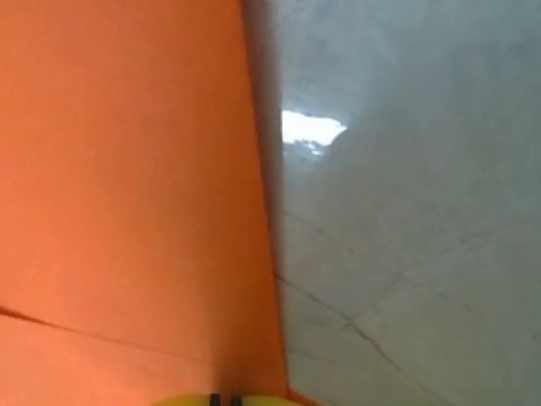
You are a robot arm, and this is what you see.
Not the pixel distance, the real one: how far is the spot at pixel (x=44, y=77) from the spot at pixel (x=381, y=286)? Report lengths in centimeters. around 4.3 centimeters
Figure out whether the spot at pixel (x=24, y=345) or the spot at pixel (x=374, y=90) is nearer the camera. the spot at pixel (x=374, y=90)
Please verify whether the lens is less than 10 centimeters from the spot at pixel (x=494, y=324). True or false? true
What's the depth of the spot at pixel (x=381, y=286) in this frame? Report lengths in centimeters. around 7.3 centimeters
